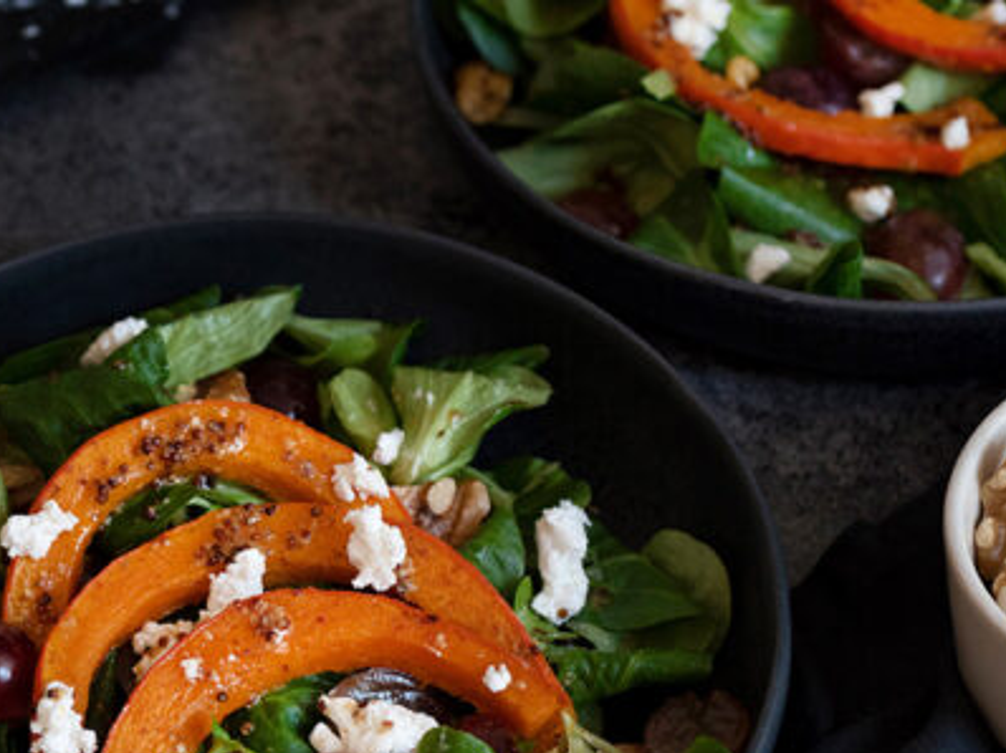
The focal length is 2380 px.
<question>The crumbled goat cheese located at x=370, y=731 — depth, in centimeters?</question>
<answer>49.7 centimeters</answer>
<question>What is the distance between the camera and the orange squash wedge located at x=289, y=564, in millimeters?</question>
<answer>525 millimeters</answer>
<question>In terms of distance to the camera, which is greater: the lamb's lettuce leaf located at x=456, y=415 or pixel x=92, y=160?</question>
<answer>pixel x=92, y=160</answer>
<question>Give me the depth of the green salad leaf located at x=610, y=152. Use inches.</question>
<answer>25.7 inches</answer>
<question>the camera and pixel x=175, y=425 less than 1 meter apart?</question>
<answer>yes</answer>
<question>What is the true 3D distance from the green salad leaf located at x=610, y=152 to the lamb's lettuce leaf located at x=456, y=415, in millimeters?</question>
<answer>126 millimeters</answer>
